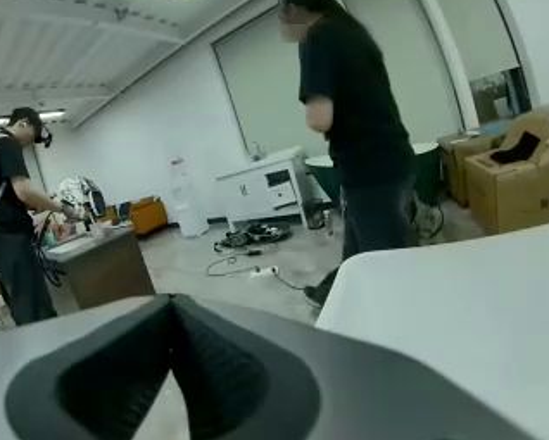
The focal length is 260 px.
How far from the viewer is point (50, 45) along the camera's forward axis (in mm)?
1837

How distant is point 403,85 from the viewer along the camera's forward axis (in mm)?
2809

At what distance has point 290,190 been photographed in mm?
3067

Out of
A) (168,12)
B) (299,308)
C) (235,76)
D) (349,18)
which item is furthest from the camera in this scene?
(235,76)

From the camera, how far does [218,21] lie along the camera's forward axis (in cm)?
300.5

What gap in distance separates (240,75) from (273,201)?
183.1 cm

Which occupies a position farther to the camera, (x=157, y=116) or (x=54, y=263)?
(x=157, y=116)

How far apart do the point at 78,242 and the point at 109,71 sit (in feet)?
11.672

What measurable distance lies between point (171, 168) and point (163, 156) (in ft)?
2.619

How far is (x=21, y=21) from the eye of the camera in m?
1.227

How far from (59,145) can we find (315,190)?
5.125 metres

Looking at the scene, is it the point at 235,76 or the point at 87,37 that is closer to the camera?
the point at 87,37

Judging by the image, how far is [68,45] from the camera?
6.619 feet

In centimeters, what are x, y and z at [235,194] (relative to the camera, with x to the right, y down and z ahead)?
(-47.6, -32.0, 330.6)

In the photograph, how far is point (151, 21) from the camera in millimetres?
2413

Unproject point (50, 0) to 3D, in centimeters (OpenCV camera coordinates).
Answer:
(-183.2, -197.1, 121.1)

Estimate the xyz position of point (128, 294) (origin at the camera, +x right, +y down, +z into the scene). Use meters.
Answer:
(-0.829, 0.481, 1.395)

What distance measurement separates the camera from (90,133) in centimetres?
440.6

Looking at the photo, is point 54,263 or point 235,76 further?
point 235,76

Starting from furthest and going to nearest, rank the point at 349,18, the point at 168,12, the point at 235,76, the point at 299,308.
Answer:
the point at 235,76 → the point at 168,12 → the point at 299,308 → the point at 349,18

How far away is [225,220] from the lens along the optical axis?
4.138 m

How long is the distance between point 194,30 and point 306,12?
292.8 centimetres

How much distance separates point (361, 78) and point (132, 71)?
414.9 centimetres
